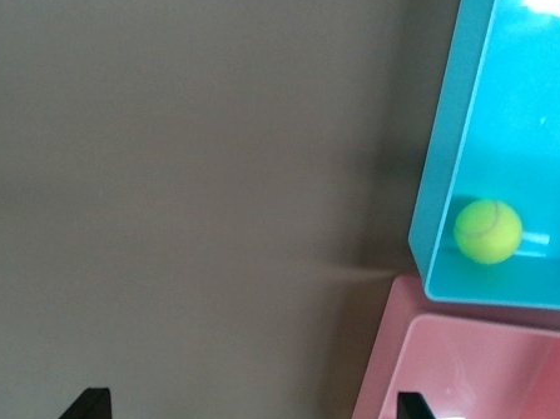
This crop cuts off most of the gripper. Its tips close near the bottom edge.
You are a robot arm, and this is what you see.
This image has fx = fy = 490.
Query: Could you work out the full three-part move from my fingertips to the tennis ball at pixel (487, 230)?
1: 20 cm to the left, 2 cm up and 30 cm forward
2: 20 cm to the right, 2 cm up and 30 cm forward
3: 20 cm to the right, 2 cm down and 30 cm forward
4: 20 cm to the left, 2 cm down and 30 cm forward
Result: 2
